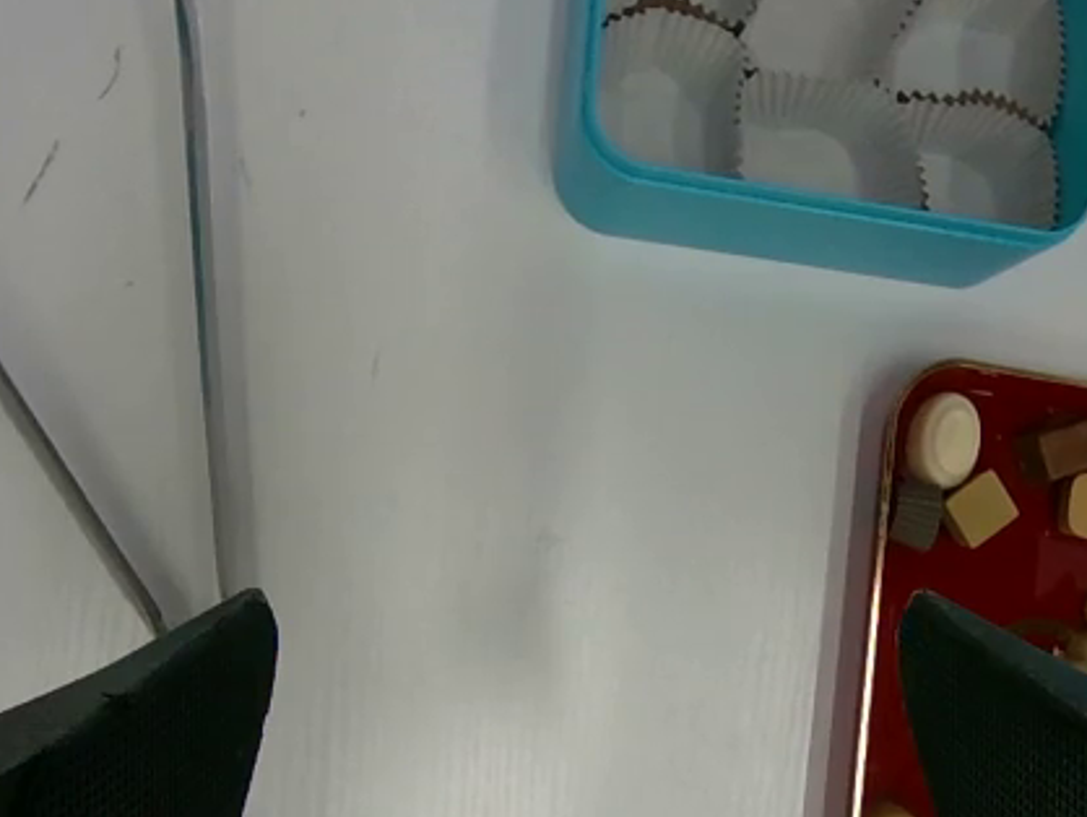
<question>What does the chocolate measure across (cm)? Leave out the unit.</question>
<answer>2.8</answer>
<question>Depth to the chocolate, please. Report lengths in cm. Leave out the unit.</question>
<answer>38.0</answer>
